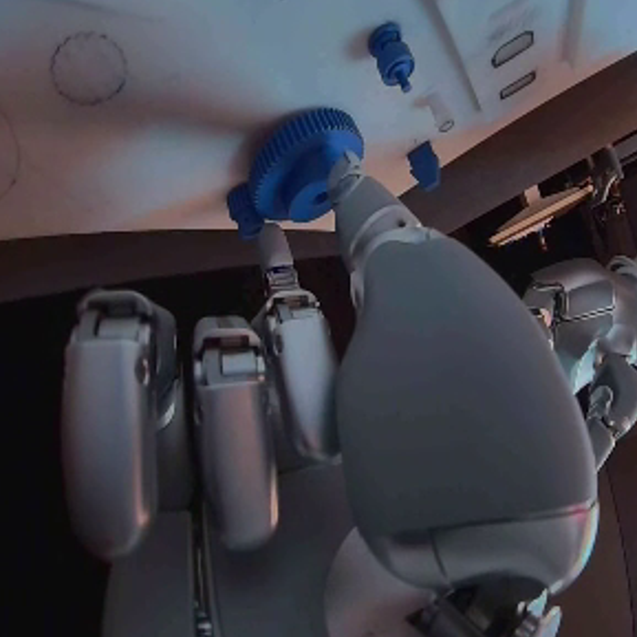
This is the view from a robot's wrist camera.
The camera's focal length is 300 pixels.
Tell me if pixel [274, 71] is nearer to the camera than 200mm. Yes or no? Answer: yes
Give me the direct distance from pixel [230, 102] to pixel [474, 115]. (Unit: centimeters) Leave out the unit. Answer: 15.7
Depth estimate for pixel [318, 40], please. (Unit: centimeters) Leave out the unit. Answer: 8.5
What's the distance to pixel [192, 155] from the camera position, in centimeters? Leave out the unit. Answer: 11.6
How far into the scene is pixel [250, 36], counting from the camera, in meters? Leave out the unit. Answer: 0.075
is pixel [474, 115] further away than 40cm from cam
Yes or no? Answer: no
